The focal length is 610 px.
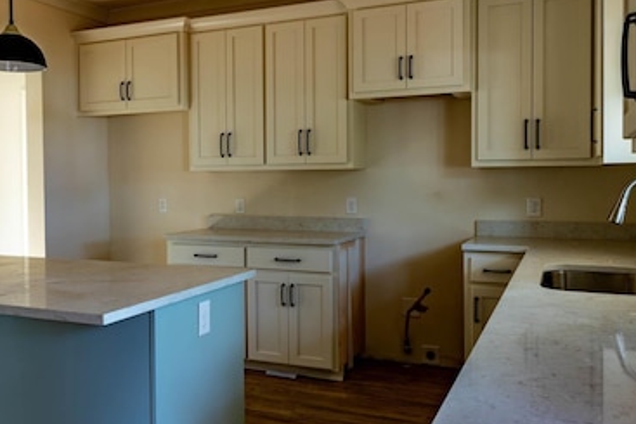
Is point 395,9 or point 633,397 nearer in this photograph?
point 633,397

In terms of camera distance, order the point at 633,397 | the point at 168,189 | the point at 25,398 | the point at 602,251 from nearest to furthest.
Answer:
1. the point at 633,397
2. the point at 25,398
3. the point at 602,251
4. the point at 168,189

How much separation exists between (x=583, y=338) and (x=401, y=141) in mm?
2771

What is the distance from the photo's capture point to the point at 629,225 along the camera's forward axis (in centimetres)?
373

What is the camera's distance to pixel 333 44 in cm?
396

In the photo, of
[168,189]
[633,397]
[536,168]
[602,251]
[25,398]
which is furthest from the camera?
[168,189]

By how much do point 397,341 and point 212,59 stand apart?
2.36 meters

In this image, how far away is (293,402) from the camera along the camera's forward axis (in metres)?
3.54

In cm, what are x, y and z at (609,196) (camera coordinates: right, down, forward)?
(170, -10, 378)

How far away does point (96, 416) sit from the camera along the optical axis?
2.03 m

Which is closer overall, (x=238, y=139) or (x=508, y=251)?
(x=508, y=251)

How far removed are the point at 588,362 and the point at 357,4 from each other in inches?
117

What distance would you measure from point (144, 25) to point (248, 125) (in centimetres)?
112

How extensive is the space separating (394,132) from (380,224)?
2.08 feet

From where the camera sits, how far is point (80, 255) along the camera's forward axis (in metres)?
4.75

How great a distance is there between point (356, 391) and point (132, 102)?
261cm

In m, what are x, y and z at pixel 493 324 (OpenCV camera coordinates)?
(0.45, 0.29, 1.65)

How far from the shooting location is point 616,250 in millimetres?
3341

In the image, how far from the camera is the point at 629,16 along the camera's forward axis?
1.37m

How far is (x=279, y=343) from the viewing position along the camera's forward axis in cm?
397

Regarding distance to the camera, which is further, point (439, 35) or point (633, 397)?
point (439, 35)

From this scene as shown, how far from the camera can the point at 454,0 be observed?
361cm

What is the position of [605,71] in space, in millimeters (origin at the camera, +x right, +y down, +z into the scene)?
(1368, -676, 3054)
